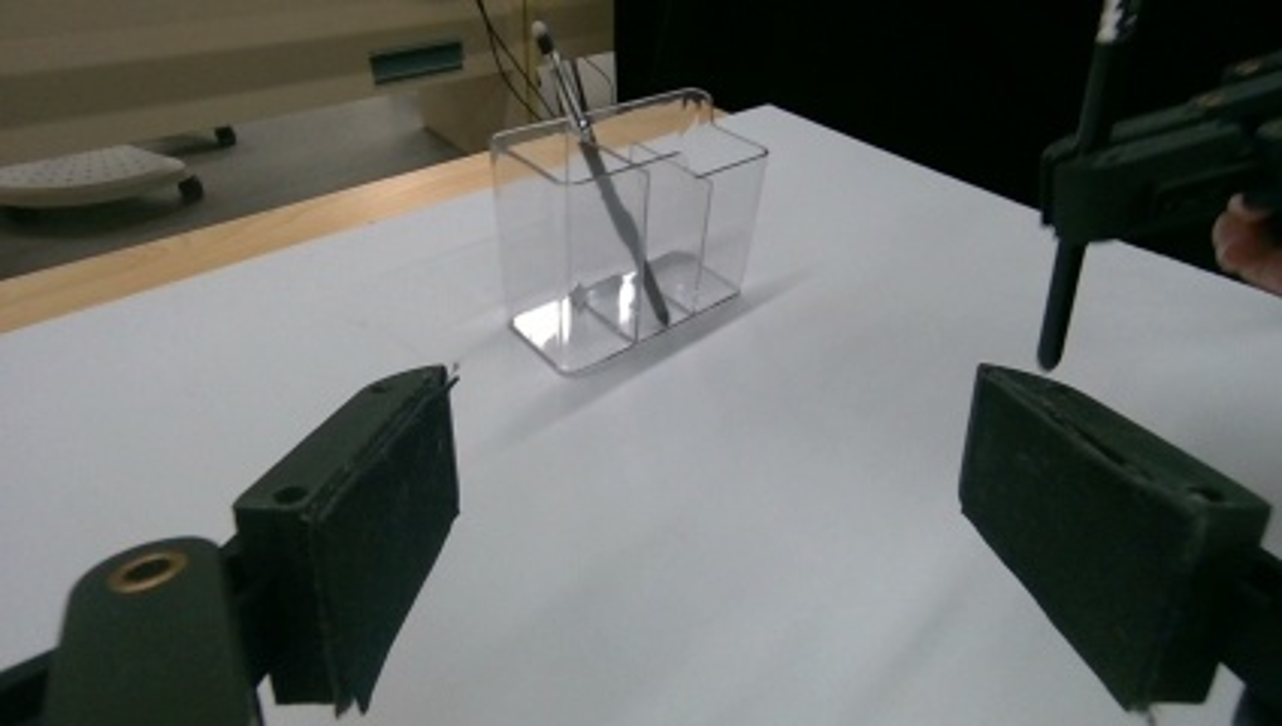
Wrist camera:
Depth of the holder from the viewer? Tell me briefly.
27.9 cm from the camera.
Measure the width of the holder from the image. Tell me briefly.
Around 13.4 cm, I'd say.
